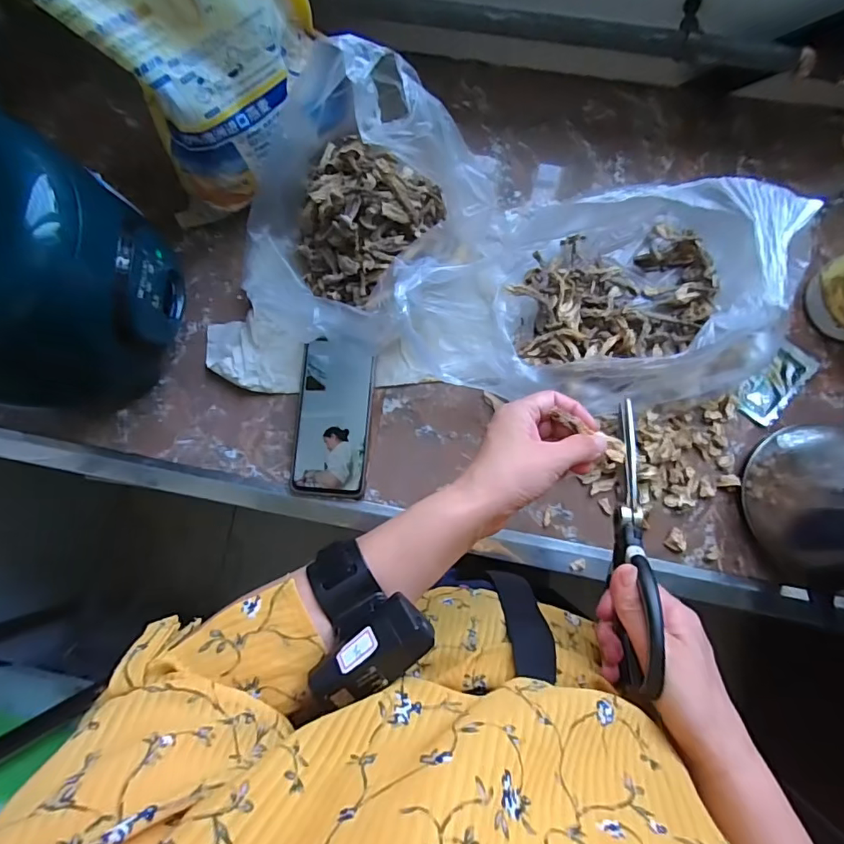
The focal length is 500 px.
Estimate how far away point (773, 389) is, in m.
0.500
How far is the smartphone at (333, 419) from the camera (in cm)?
52.0
